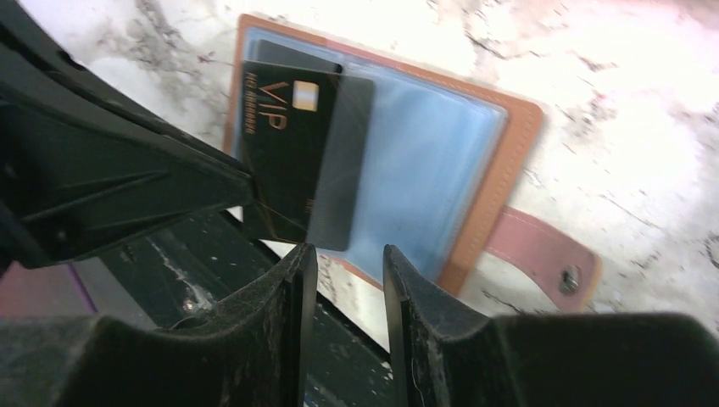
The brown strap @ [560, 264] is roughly 2.2 cm across.
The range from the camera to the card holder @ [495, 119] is 14.4 cm.
